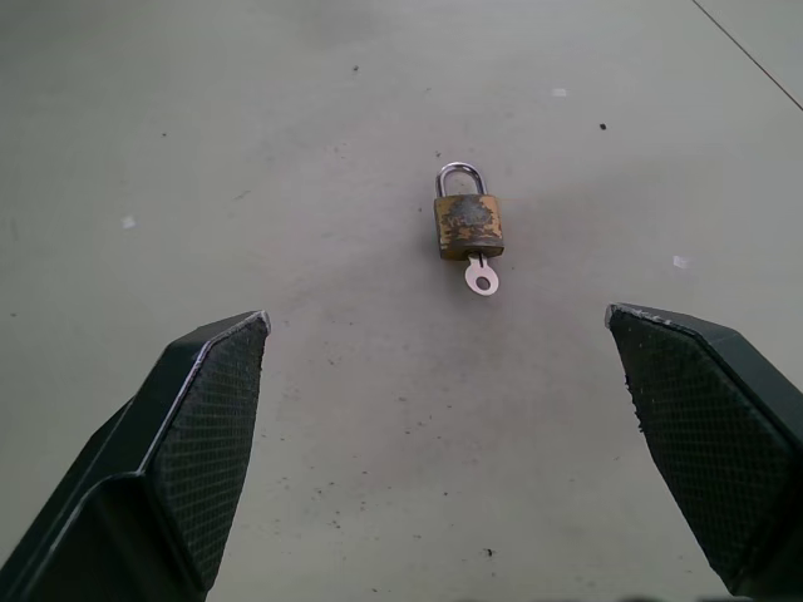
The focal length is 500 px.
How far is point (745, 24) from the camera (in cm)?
25.5
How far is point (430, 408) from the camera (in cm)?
16.4
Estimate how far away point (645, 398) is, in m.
0.09
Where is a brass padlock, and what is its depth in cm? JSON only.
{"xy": [467, 218], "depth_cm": 18.9}
